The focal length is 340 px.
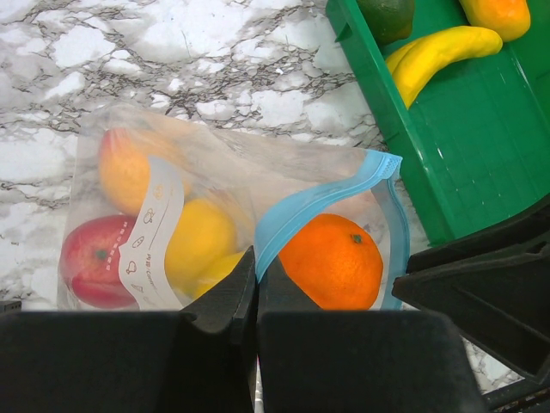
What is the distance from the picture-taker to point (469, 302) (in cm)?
18.0

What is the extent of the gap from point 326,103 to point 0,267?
0.357 metres

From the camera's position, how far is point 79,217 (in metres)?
0.313

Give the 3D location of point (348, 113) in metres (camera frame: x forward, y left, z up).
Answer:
(0.378, -0.079, 0.109)

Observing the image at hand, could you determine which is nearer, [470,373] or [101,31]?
[470,373]

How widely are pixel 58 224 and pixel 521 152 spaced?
0.520m

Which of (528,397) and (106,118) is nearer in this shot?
(106,118)

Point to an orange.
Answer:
[331,261]

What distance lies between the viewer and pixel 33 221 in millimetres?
309

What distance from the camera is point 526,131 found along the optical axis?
41.4 centimetres

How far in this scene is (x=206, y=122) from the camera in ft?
1.141

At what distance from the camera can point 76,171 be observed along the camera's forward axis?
32.0 cm

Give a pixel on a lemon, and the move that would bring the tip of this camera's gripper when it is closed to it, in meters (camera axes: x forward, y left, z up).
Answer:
(199, 242), offset (0.121, 0.056, -0.006)

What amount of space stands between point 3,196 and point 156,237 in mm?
167

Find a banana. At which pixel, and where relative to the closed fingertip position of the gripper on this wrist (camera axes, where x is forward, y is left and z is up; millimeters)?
[438,53], offset (174, -162, 171)

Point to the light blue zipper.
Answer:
[326,194]

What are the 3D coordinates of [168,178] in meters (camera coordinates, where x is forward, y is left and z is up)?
(0.292, 0.094, 0.028)

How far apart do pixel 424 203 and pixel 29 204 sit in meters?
0.384

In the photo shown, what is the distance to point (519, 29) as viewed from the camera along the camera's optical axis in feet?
1.264

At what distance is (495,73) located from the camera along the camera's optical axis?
415 millimetres

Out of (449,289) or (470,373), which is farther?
(449,289)
